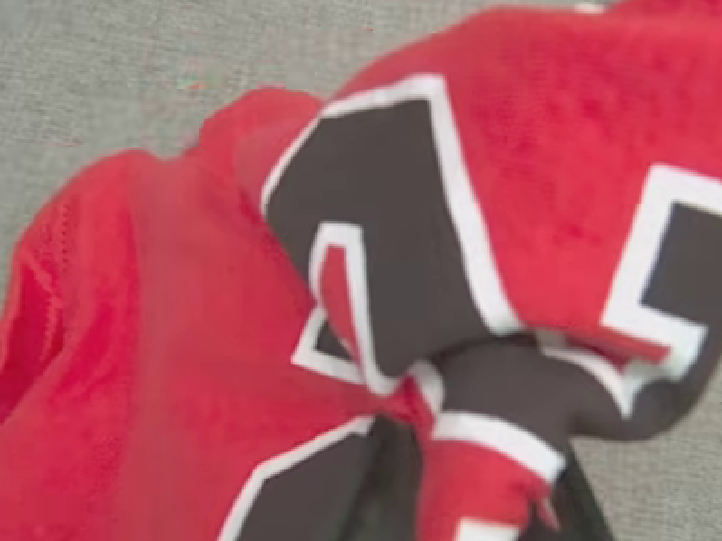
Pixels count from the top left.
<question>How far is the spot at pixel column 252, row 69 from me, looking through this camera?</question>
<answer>11.1 in</answer>
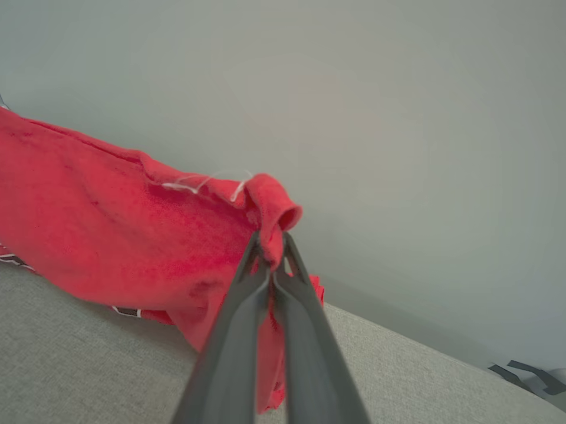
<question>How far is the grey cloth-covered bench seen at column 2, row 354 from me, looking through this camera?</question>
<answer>7.0 in</answer>
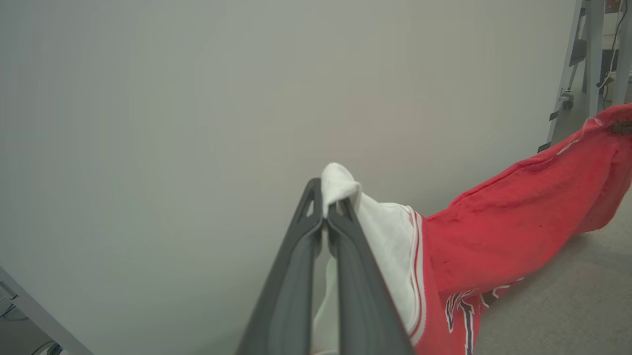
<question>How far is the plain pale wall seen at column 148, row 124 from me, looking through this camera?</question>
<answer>12.1 in</answer>
